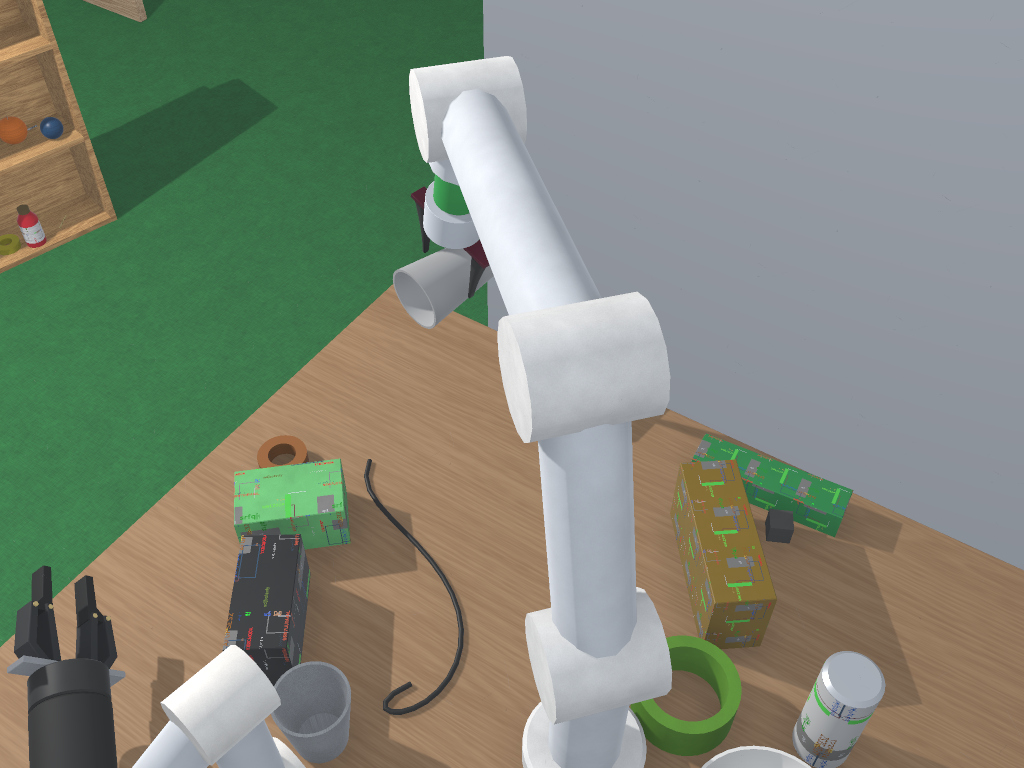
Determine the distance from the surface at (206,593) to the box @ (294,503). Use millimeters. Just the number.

132

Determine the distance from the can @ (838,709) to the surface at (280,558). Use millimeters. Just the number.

540

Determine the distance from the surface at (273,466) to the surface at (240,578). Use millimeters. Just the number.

193

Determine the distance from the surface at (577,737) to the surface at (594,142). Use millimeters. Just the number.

817

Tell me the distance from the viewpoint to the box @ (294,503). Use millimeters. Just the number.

1096

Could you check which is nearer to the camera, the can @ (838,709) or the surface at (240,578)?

can @ (838,709)

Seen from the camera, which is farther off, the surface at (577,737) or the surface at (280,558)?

surface at (280,558)

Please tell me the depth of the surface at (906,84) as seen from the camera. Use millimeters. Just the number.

1111

